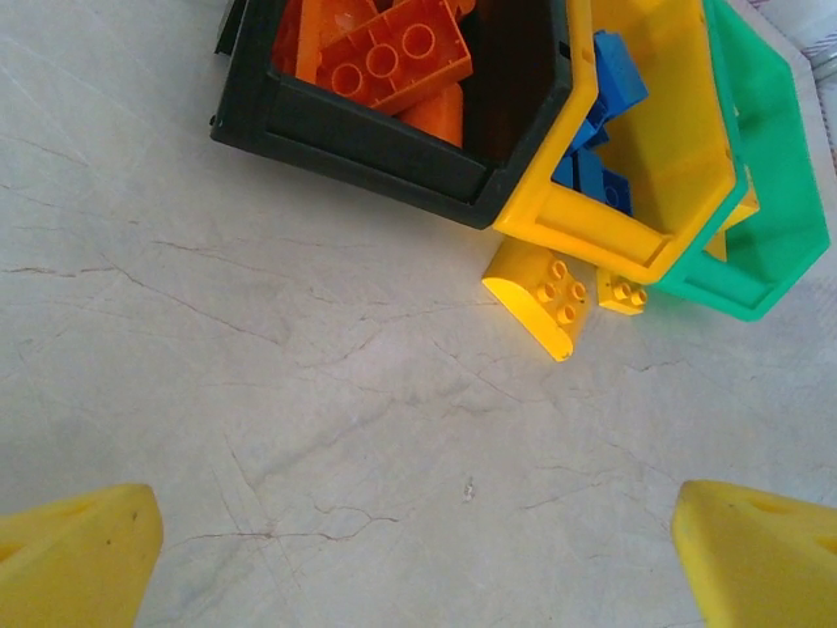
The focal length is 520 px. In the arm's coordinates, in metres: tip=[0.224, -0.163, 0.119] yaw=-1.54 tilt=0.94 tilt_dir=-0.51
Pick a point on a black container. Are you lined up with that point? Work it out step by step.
Black container: at (277, 117)
Where the gripper would land if lowered vertically: (239, 497)
Gap right in the picture ≈ -0.012 m (measured in the arm's xy plane; from this camera angle, the point appears right of the landing spot)
Gap up in the picture ≈ 0.118 m
Picture right, in the arm's axes = (cos(yaw), sin(yaw)) = (cos(-1.54), sin(-1.54)) = (0.031, -1.000)
Picture up, in the arm's axes = (-sin(yaw), cos(yaw)) = (1.000, 0.031)
Move = gap right × picture right + gap up × picture up = -0.012 × (0.031, -1.000) + 0.118 × (1.000, 0.031) = (0.118, 0.016) m
New position = tip + move = (0.224, -0.163) + (0.118, 0.016) = (0.342, -0.147) m
Distance to move = √(0.118² + 0.016²) = 0.119 m
Lined up (within 0.02 m)? 0.119 ≥ 0.02, so no
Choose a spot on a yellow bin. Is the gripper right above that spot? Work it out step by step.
Yellow bin: at (670, 144)
Where the gripper would land if lowered vertically: (239, 497)
Gap right in the picture ≈ 0.206 m
Gap up in the picture ≈ 0.186 m
Picture right, in the arm's axes = (cos(yaw), sin(yaw)) = (cos(-1.54), sin(-1.54)) = (0.031, -1.000)
Picture up, in the arm's axes = (-sin(yaw), cos(yaw)) = (1.000, 0.031)
Move = gap right × picture right + gap up × picture up = 0.206 × (0.031, -1.000) + 0.186 × (1.000, 0.031) = (0.192, -0.200) m
New position = tip + move = (0.224, -0.163) + (0.192, -0.200) = (0.416, -0.363) m
Distance to move = √(0.192² + (-0.200)²) = 0.277 m
Lined up (within 0.02 m)? 0.277 ≥ 0.02, so no
